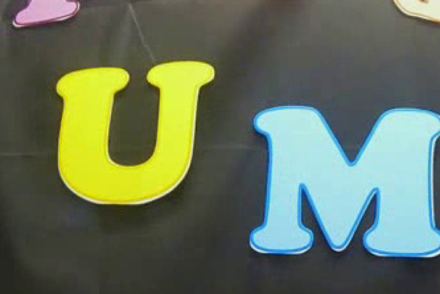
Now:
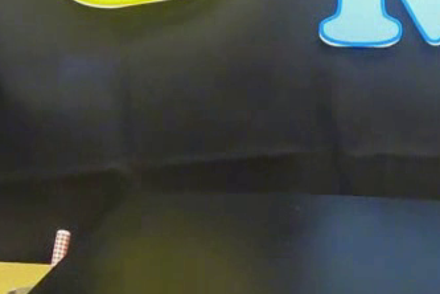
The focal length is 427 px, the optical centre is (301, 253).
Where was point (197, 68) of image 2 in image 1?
[158, 263]
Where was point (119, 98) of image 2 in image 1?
[100, 278]
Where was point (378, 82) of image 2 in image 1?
[294, 282]
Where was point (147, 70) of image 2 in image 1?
[121, 260]
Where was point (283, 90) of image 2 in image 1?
[220, 286]
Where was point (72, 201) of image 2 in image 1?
out of view
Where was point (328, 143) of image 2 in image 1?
out of view
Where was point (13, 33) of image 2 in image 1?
[23, 205]
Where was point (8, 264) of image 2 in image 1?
out of view
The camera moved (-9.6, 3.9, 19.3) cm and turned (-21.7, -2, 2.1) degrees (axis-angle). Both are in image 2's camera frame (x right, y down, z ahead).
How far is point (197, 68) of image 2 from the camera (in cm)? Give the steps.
In image 1: (158, 263)
Lens distortion: too large to triangulate
Depth by eye ≈ 50.7 cm
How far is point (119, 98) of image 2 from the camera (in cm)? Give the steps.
In image 1: (100, 278)
Lens distortion: too large to triangulate
Depth by eye ≈ 51.9 cm
